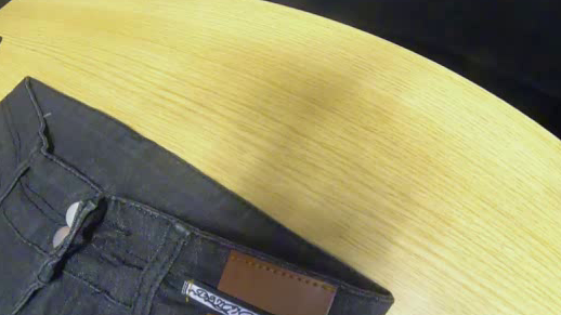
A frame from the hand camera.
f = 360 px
- the surface at x=244, y=212 distance from lens: 160 millimeters
- sensor-to-surface at x=521, y=296 distance: 130 millimeters
- the surface at x=81, y=225 to the surface at x=90, y=167 straight line: 44 millimeters
- the surface at x=128, y=119 z-depth: 201 millimeters
- the surface at x=428, y=5 distance from viewpoint: 610 millimeters
- farther from lens, the surface at x=90, y=167 or the surface at x=81, y=225: the surface at x=90, y=167
- the surface at x=114, y=208 range from camera: 159 millimeters
